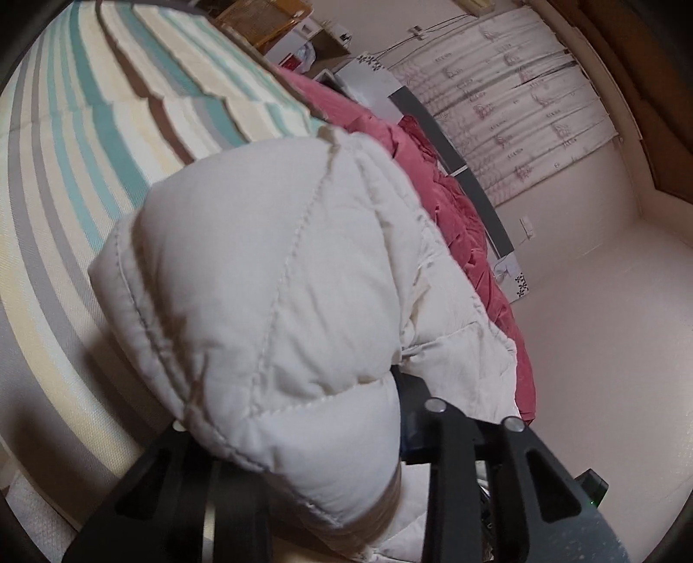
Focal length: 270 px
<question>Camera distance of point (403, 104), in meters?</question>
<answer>1.938</answer>
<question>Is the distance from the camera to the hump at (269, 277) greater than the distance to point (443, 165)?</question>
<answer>no</answer>
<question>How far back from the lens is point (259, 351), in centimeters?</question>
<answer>5.3</answer>
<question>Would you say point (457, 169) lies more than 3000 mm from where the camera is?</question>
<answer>no</answer>
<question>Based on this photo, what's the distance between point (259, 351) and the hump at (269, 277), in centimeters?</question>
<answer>1.7</answer>
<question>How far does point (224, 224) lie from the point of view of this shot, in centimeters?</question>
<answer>5.6</answer>
